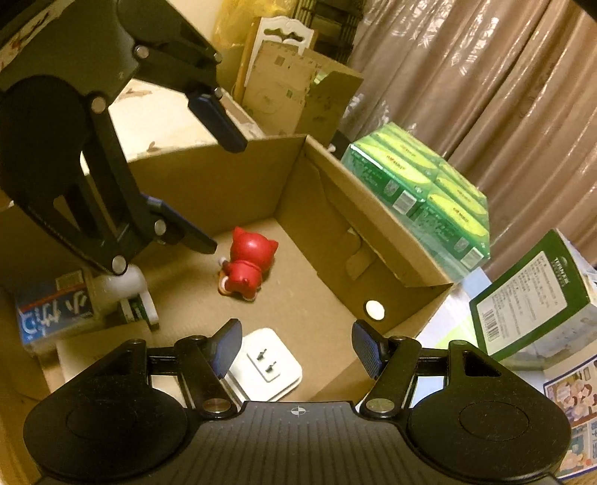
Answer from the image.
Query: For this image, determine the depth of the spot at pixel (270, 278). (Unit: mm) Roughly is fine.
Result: approx. 284mm
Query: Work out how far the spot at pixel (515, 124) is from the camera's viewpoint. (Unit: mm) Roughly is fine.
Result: approx. 841mm
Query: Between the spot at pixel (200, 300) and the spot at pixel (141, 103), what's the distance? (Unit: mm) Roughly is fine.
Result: approx. 1125mm
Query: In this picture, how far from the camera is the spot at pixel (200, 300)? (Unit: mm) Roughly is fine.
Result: approx. 242mm
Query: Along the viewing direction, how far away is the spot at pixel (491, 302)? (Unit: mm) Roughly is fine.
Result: approx. 358mm
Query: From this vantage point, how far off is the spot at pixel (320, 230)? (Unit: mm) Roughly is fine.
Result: approx. 302mm
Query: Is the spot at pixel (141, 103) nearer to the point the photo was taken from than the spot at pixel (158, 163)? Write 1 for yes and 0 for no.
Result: 0
